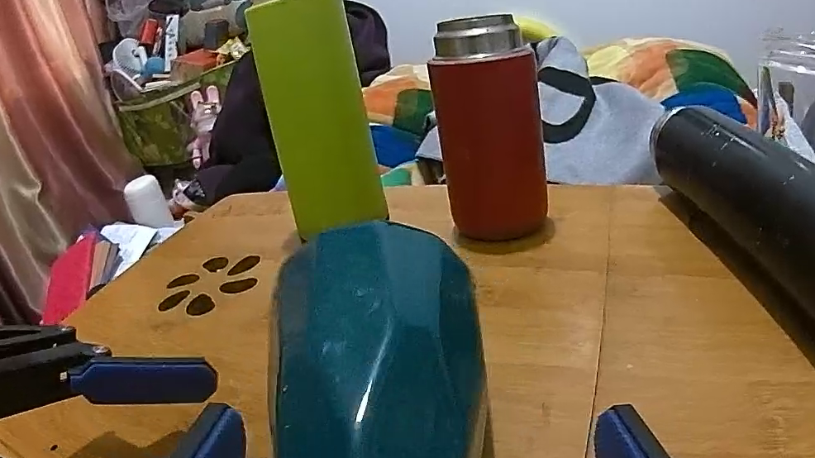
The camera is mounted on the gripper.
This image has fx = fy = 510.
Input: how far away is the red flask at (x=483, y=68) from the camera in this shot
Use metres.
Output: 0.247m
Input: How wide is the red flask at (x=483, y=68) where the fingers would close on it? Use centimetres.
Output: 5.7cm
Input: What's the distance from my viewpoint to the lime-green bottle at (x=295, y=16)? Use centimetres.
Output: 26.4cm
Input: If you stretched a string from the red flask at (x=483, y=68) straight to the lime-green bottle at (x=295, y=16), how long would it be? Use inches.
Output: 4.5in
